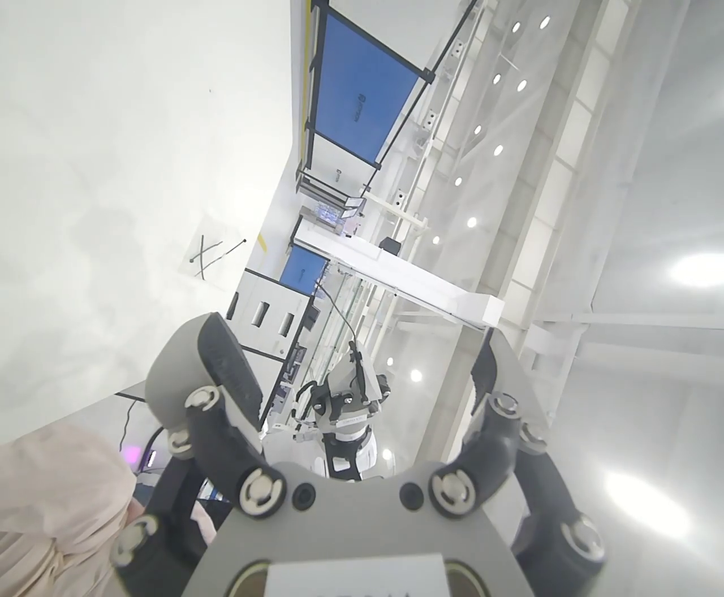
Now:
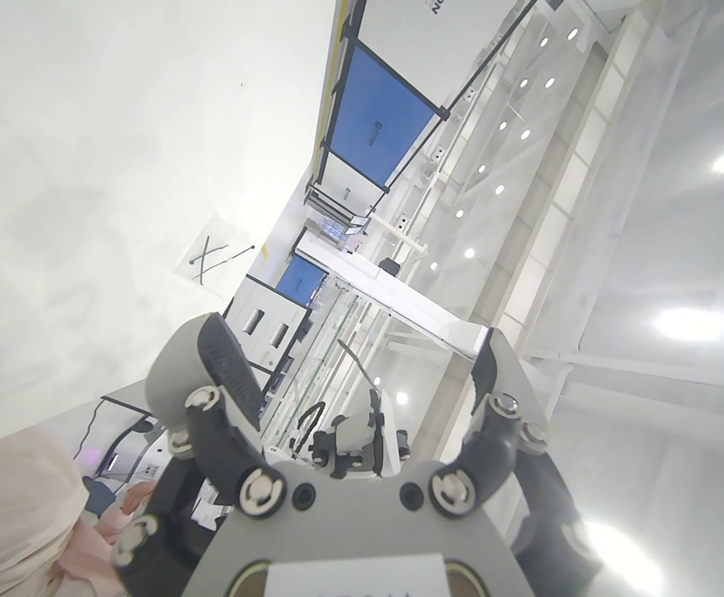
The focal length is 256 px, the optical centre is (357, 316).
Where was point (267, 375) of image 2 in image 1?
[279, 363]
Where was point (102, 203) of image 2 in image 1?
[101, 217]
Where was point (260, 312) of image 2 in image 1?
[265, 304]
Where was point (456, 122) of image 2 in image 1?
[446, 82]
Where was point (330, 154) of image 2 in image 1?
[316, 135]
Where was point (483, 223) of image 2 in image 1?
[483, 188]
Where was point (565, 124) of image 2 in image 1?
[561, 72]
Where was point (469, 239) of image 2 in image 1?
[471, 207]
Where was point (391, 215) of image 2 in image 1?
[387, 192]
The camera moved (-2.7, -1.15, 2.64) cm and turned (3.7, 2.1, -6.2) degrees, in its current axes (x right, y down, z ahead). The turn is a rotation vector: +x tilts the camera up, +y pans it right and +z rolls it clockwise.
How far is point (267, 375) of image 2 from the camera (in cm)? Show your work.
In image 1: (279, 363)
Lens distortion: small
With the camera's turn undone = (279, 363) rotated by (-3.7, -2.1, 6.2) degrees = (262, 371)
Parallax in x = 262 - 267 = -5 px, too small to triangulate
Depth by eye ~ 108.9 cm
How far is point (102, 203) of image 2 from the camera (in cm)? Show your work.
In image 1: (101, 217)
Lens distortion: too large to triangulate
Depth by eye ~ 17.9 cm
